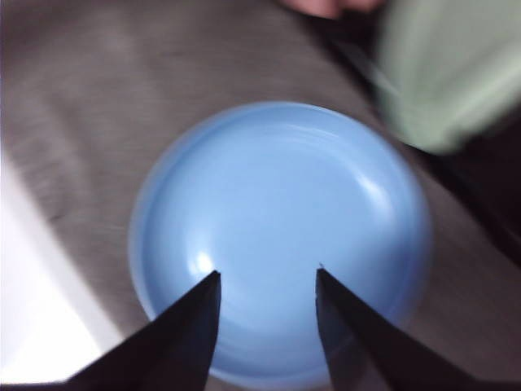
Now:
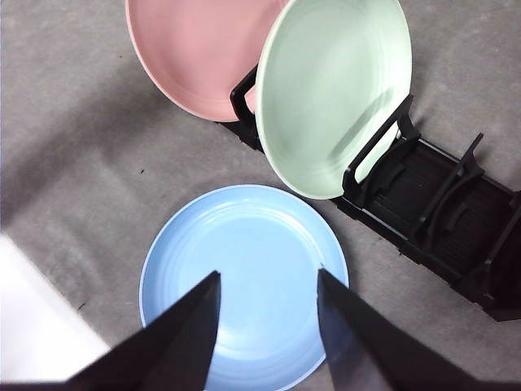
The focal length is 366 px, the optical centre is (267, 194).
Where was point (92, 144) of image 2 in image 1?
[106, 1]
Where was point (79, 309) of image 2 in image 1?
[50, 221]
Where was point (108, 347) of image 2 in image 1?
[81, 281]
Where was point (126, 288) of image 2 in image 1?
[119, 209]
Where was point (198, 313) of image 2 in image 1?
on the gripper
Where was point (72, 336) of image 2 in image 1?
[34, 255]
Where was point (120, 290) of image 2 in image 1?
[109, 209]
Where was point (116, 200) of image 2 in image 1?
[125, 86]
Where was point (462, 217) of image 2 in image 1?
out of view
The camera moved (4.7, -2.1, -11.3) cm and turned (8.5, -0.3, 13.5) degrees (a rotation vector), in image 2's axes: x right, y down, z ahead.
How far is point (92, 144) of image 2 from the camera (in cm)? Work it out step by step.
In image 1: (106, 1)
Lens distortion: small
Without the rotation = (106, 1) rotated by (-8.5, 0.3, -13.5) degrees = (85, 105)
Disparity in y = 105 - 144 = -39 px
Pixels from centre = 105 - 194 = -89 px
Depth = (focal length · move down - pixels from centre · move ahead) / disparity = (366 · (-2.1) - (-89) · (-11.3)) / (-39) = (-768.6 - 1005.7) / (-39) = -1774.3 / (-39) = 45.5 cm
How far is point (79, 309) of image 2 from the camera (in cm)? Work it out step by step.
In image 1: (50, 221)
Lens distortion: small
Without the rotation = (50, 221) rotated by (-8.5, 0.3, -13.5) degrees = (65, 328)
Disparity in y = 328 - 309 = 19 px
Pixels from centre = 328 - 194 = 134 px
Depth = (focal length · move down - pixels from centre · move ahead) / disparity = (366 · (-2.1) - 134 · (-11.3)) / 19 = (-768.6 - (-1514.2)) / 19 = 745.6 / 19 = 39.2 cm
